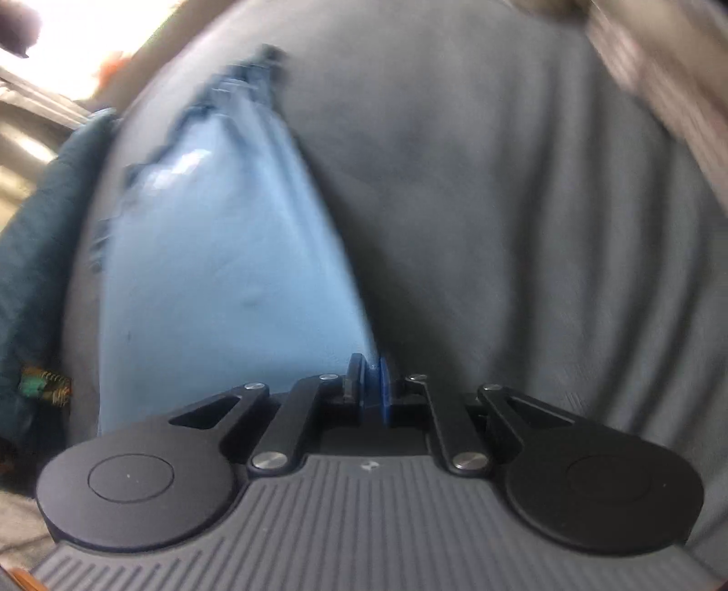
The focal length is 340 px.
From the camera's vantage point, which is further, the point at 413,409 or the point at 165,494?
the point at 413,409

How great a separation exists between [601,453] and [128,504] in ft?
0.301

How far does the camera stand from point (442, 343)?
0.653 ft

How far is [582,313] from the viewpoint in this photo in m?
0.162

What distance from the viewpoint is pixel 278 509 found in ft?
0.157

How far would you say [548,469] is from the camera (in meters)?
0.053

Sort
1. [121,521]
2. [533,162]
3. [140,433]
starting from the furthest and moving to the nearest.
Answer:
[533,162], [140,433], [121,521]

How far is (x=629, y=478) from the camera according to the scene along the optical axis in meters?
0.044

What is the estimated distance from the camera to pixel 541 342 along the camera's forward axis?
0.558 feet

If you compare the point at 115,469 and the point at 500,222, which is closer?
the point at 115,469

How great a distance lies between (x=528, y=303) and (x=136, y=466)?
19.2 cm

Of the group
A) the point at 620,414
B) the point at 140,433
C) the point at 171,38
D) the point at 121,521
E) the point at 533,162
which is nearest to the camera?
the point at 121,521

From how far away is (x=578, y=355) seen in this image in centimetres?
15.7

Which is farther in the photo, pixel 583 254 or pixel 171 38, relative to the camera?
pixel 171 38

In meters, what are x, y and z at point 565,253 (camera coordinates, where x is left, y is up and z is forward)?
(-0.115, 0.025, 0.175)

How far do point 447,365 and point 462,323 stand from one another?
1.05 inches

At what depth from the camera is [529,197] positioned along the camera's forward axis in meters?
0.193

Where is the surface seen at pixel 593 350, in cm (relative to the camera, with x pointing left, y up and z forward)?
(-12.1, -2.9, 15.4)

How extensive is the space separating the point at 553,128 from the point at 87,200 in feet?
3.766

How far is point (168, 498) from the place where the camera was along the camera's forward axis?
0.044 meters

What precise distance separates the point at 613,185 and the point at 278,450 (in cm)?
22.3

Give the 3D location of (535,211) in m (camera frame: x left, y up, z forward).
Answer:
(-0.104, 0.053, 0.190)

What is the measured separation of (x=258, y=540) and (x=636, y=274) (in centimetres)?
20.7
